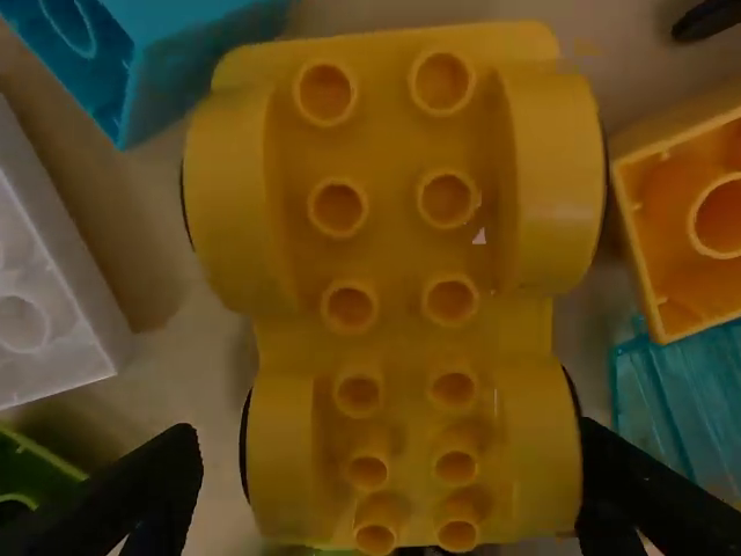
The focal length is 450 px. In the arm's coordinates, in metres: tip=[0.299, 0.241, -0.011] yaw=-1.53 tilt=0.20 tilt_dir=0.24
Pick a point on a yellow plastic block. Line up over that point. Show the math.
Yellow plastic block: pixel (351, 161)
Where the gripper would land: (382, 446)
Offset right in the picture ≈ -0.004 m
Offset up in the picture ≈ 0.058 m
Picture right, in the arm's axes = (cos(yaw), sin(yaw)) = (cos(-1.53), sin(-1.53)) = (0.041, -0.999)
Picture up, in the arm's axes = (-sin(yaw), cos(yaw)) = (0.999, 0.041)
Move = offset right × picture right + offset up × picture up = -0.004 × (0.041, -0.999) + 0.058 × (0.999, 0.041) = (0.058, 0.006) m
Target = tip + move = (0.299, 0.241) + (0.058, 0.006) = (0.357, 0.247) m
Length of the move = √(0.058² + 0.006²) = 0.058 m
Lined up before the move (within 0.02 m)? 0.058 ≥ 0.02, so no
